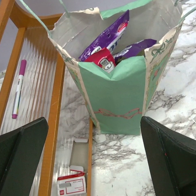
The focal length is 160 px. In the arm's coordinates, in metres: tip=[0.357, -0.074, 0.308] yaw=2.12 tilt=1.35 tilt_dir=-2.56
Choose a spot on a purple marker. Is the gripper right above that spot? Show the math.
Purple marker: at (19, 87)
Spot straight below the gripper: (117, 158)
Error right in the image ≈ -0.191 m
Error up in the image ≈ 0.131 m
Image right, in the arm's axes = (cos(yaw), sin(yaw)) = (cos(2.12), sin(2.12)) = (-0.522, 0.853)
Image up, in the arm's axes = (-sin(yaw), cos(yaw)) = (-0.853, -0.522)
Move = error right × image right + error up × image up = -0.191 × (-0.522, 0.853) + 0.131 × (-0.853, -0.522) = (-0.012, -0.231) m
Goal = tip + move = (0.357, -0.074) + (-0.012, -0.231) = (0.345, -0.305) m
Length of the move = √((-0.012)² + (-0.231)²) = 0.231 m
Lined up (within 0.02 m)? 0.231 ≥ 0.02, so no
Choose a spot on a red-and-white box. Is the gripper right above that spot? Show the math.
Red-and-white box: at (72, 185)
Spot straight below the gripper: (117, 158)
Error right in the image ≈ -0.108 m
Error up in the image ≈ -0.061 m
Image right, in the arm's axes = (cos(yaw), sin(yaw)) = (cos(2.12), sin(2.12)) = (-0.522, 0.853)
Image up, in the arm's axes = (-sin(yaw), cos(yaw)) = (-0.853, -0.522)
Move = error right × image right + error up × image up = -0.108 × (-0.522, 0.853) + (-0.061) × (-0.853, -0.522) = (0.108, -0.060) m
Goal = tip + move = (0.357, -0.074) + (0.108, -0.060) = (0.465, -0.134) m
Length of the move = √(0.108² + (-0.060)²) = 0.124 m
Lined up (within 0.02 m)? 0.124 ≥ 0.02, so no
